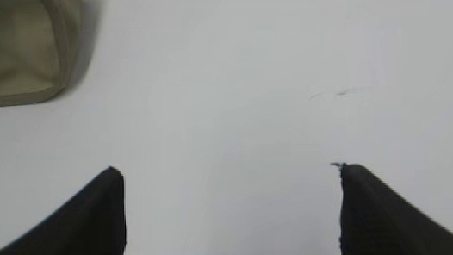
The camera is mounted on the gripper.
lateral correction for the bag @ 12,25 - Left.
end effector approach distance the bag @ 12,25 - 25.4 centimetres.
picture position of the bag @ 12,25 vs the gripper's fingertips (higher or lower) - Higher.
